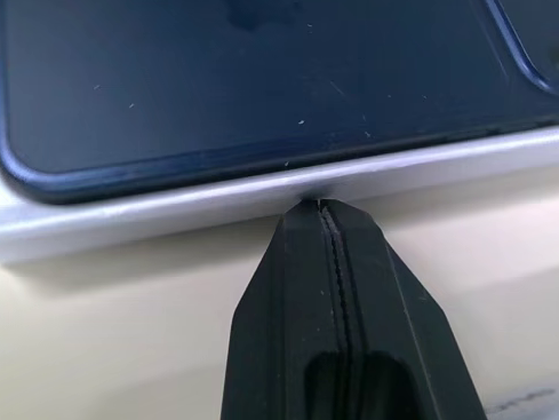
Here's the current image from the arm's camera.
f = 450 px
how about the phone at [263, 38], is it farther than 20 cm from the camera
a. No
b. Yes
a. No
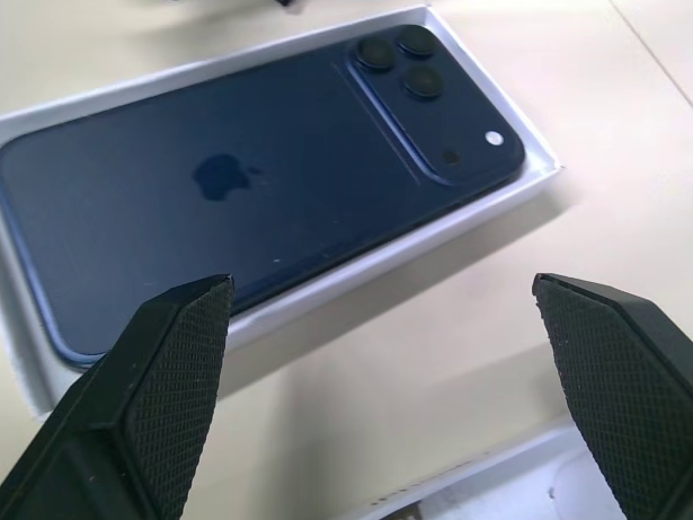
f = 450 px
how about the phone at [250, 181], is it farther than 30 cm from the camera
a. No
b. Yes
a. No
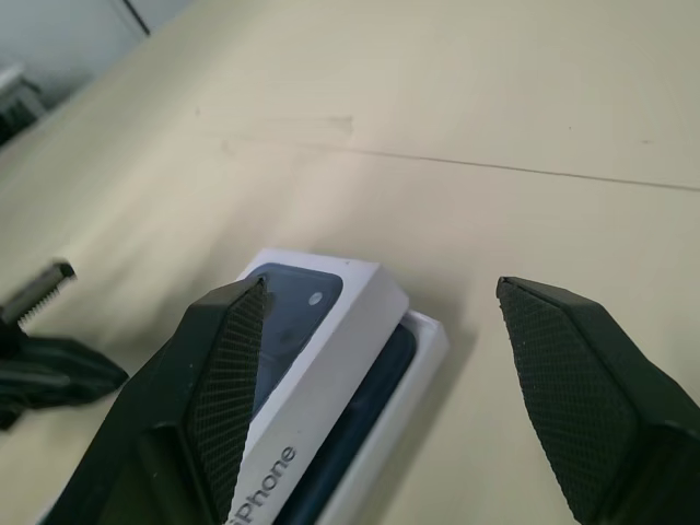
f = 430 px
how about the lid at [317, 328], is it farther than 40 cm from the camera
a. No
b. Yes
a. No
